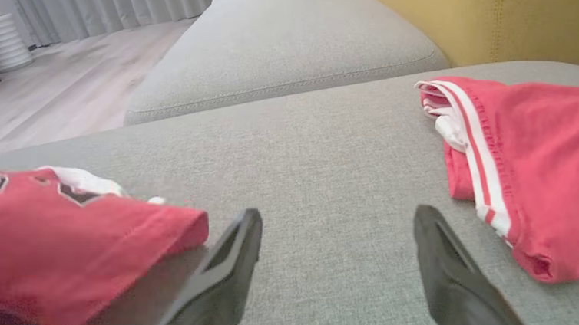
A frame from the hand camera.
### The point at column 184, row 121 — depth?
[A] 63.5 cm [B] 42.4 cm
B

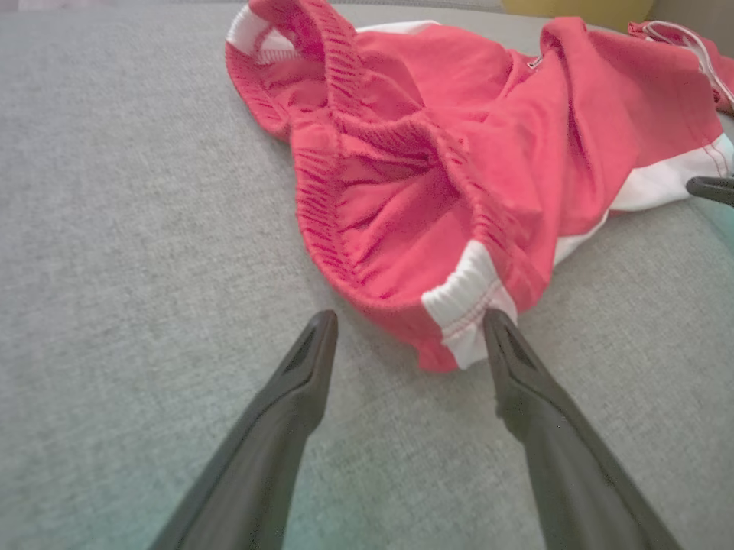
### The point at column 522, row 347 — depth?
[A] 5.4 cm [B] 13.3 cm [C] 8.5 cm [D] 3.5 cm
C

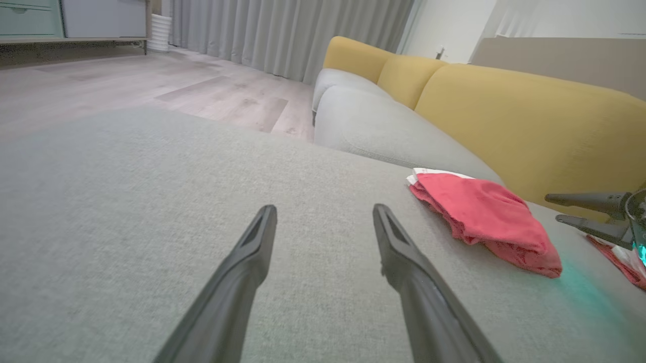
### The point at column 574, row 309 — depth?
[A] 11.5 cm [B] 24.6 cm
B

